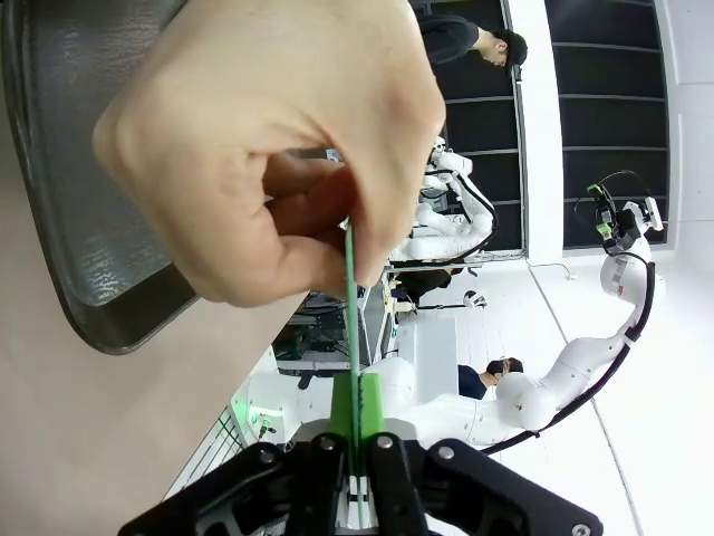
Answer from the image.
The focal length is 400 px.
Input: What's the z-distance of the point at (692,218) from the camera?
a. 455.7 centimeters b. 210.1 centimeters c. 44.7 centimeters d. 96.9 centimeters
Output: a
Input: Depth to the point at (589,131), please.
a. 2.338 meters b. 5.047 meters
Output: b
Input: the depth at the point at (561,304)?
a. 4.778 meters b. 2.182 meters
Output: a
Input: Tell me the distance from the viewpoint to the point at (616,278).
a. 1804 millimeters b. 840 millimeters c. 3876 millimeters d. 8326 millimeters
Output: b
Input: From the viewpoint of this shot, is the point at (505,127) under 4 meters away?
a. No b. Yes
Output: a
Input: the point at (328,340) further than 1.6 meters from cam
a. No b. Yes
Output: b
